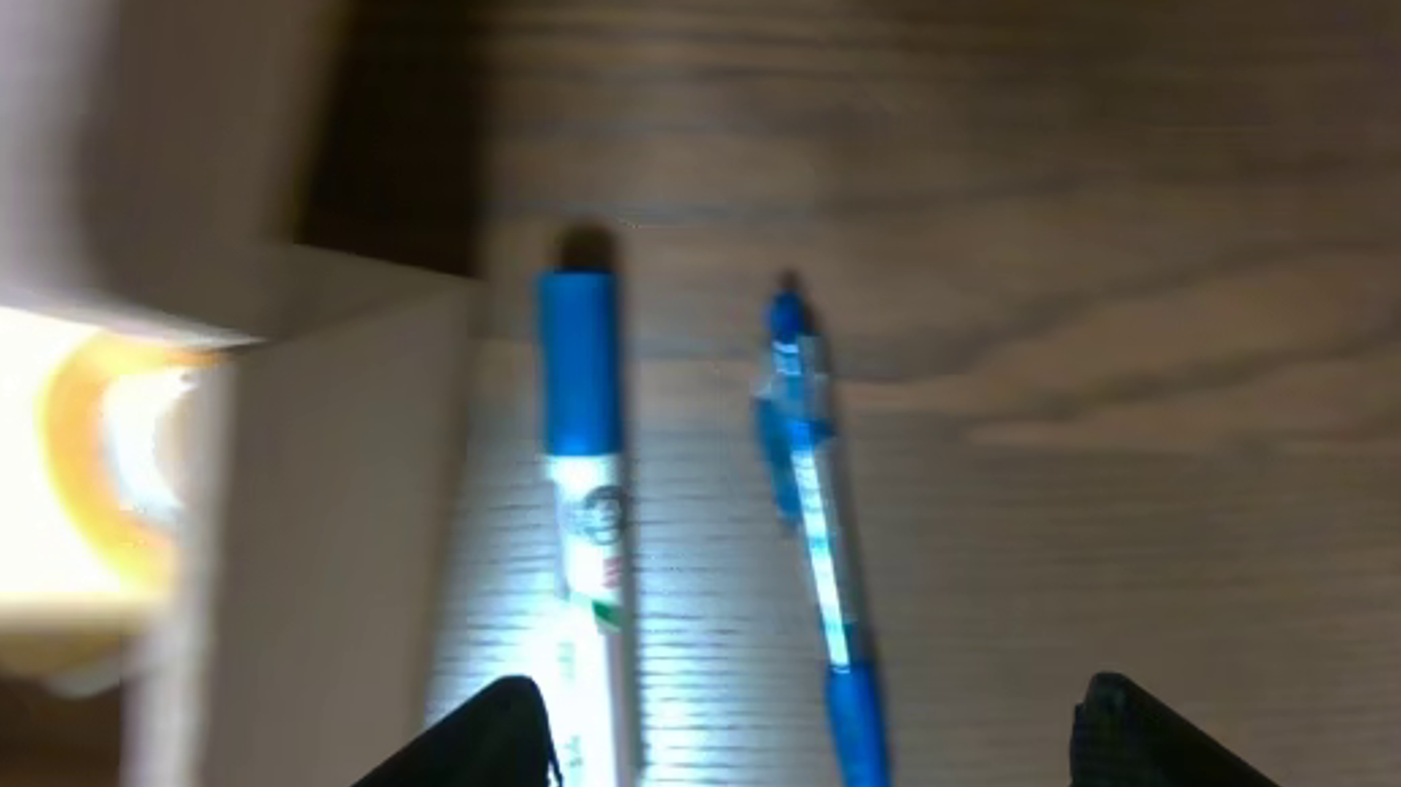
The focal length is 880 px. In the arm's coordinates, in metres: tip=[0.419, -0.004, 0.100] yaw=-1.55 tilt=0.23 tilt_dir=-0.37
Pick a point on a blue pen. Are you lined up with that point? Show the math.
Blue pen: at (794, 405)
Going straight down, the gripper lands at: (765, 477)
Offset right in the picture ≈ 0.005 m
Offset up in the picture ≈ 0.017 m
Picture right, in the arm's axes = (cos(yaw), sin(yaw)) = (cos(-1.55), sin(-1.55)) = (0.021, -1.000)
Picture up, in the arm's axes = (-sin(yaw), cos(yaw)) = (1.000, 0.021)
Move = offset right * picture right + offset up * picture up = 0.005 * (0.021, -1.000) + 0.017 * (1.000, 0.021) = (0.017, -0.005) m
Target = tip + move = (0.419, -0.004) + (0.017, -0.005) = (0.436, -0.009) m
Distance to move = sqrt(0.017^2 + (-0.005)^2) = 0.018 m
Lined up (within 0.02 m)? 0.018 < 0.02, so yes
